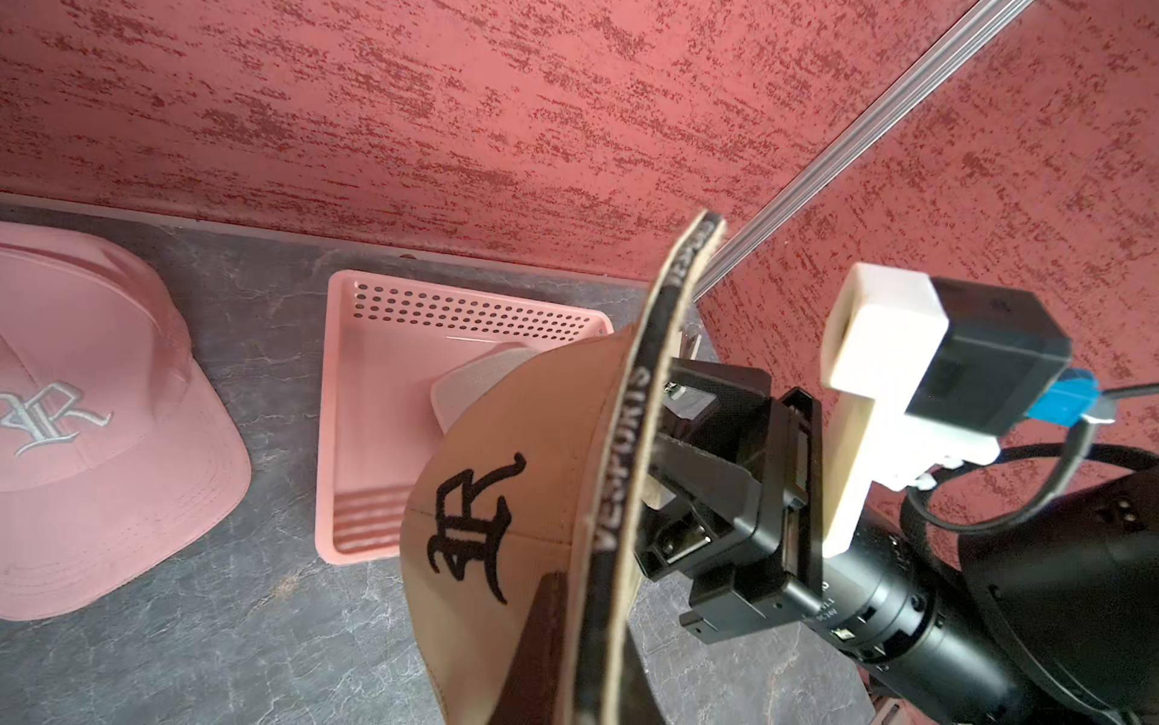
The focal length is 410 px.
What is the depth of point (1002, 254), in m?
0.532
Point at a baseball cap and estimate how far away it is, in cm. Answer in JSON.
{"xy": [122, 451], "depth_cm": 29.1}
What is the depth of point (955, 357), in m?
0.105
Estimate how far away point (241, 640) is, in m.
0.308
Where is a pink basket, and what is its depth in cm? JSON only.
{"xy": [404, 328], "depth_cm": 48.6}
